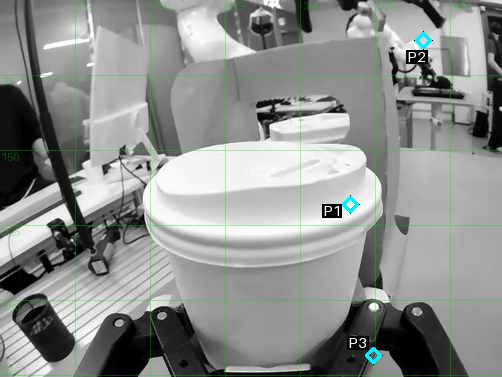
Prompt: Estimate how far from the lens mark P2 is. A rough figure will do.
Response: It's about 4.39 meters away.

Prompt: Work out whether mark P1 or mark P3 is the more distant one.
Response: Mark P3 is further away.

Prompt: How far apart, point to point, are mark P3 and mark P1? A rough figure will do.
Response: Roughly 0.19 meters in a straight line.

